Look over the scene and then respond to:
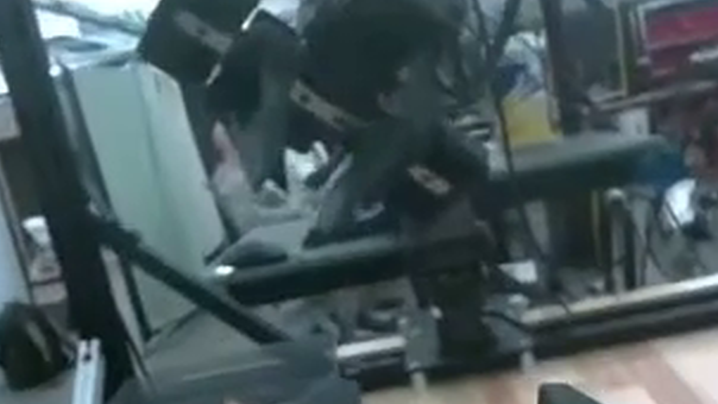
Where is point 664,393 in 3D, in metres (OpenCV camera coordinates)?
(0.252, 0.158, 0.617)

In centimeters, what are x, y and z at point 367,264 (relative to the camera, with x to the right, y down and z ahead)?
(1.4, 10.1, 120.5)

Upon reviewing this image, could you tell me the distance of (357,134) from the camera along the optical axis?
1.355 feet

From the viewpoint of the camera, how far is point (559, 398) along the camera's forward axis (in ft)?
0.315

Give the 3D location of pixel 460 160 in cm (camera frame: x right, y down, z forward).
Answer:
(5.7, -2.2, 43.8)

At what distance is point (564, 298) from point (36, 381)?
13.078ft

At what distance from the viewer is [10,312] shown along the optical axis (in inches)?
166.01

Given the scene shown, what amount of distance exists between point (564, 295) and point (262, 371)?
380 mm

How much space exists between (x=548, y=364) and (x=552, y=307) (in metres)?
0.118

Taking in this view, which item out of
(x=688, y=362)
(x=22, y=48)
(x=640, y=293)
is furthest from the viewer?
(x=640, y=293)

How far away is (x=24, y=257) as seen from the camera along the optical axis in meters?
4.427

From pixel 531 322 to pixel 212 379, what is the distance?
13.34 inches

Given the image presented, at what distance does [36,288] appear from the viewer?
4448 millimetres

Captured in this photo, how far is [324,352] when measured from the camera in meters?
0.676

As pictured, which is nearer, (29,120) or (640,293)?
(29,120)

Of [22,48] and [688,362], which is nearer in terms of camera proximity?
[688,362]

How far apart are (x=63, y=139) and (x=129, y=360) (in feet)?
0.743

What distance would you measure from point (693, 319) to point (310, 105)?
20.46 inches

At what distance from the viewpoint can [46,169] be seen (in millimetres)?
747

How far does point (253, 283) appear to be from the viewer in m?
1.209

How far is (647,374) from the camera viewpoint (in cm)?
66.5

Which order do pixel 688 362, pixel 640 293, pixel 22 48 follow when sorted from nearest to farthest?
pixel 688 362 < pixel 22 48 < pixel 640 293

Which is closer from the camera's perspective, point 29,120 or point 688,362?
point 688,362
